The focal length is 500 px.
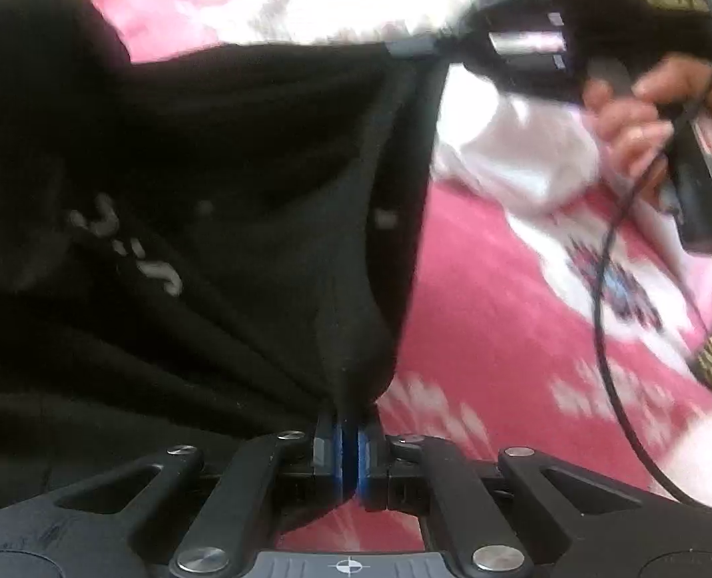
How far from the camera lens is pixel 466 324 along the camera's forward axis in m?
0.290

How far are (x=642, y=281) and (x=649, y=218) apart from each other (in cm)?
11.7

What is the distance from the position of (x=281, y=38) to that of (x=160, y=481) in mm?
576

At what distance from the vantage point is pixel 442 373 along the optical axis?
0.821 ft

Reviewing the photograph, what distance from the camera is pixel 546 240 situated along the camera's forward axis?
42.7 cm

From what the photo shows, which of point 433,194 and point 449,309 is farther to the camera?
point 433,194

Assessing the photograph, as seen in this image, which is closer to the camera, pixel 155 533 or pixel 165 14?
pixel 155 533

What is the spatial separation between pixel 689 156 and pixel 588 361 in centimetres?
17.1

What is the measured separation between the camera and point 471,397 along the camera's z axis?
0.807 ft

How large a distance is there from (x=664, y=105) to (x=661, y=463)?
21.6 cm

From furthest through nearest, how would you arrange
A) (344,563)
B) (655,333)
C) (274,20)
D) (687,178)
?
(274,20)
(655,333)
(687,178)
(344,563)

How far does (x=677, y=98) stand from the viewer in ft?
0.588

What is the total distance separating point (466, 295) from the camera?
12.33 inches

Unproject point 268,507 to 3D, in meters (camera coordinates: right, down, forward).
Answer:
(-0.015, 0.036, 0.076)

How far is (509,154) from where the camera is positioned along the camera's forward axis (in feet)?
1.413

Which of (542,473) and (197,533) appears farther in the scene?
(542,473)

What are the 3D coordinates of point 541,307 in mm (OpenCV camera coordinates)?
(133, 13, 339)

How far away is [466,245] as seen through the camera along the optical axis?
0.367 m

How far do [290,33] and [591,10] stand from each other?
441mm

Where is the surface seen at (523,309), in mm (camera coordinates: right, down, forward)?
(116, 14, 328)

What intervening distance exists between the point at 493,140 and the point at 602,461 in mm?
295

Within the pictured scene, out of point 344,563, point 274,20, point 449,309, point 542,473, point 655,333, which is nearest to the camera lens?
point 344,563

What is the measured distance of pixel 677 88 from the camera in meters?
0.176
